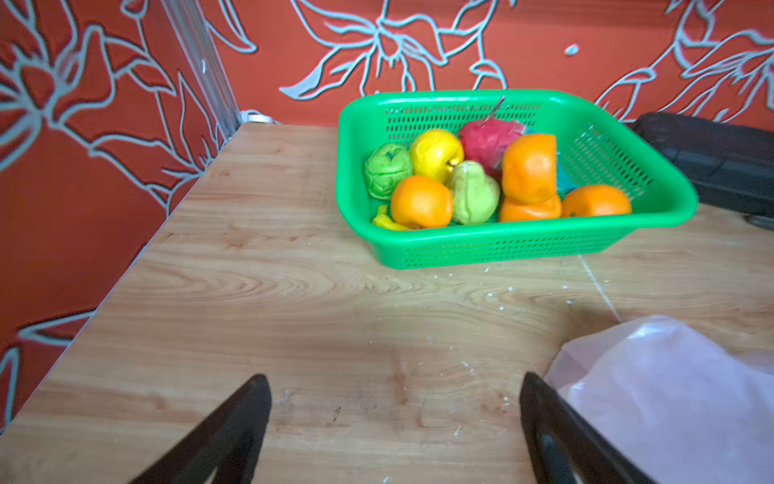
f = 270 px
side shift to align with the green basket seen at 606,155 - 12 in to the right.
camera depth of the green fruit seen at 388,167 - 14 in.
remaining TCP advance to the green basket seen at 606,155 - 12 in.
